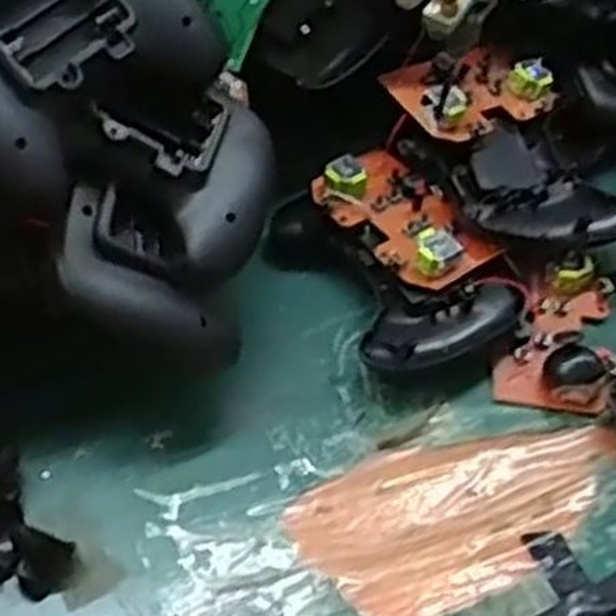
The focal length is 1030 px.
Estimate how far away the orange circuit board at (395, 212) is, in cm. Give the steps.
Edge pixels: (332, 160), (464, 277)
Physical size ≈ 8.7 cm
Apparent size = sqrt((464 - 332)^2 + (277 - 160)^2) = 176 px
Distance from the camera = focal length * physical size / apparent size = 1030 * 8.7 / 176 = 50.9 cm
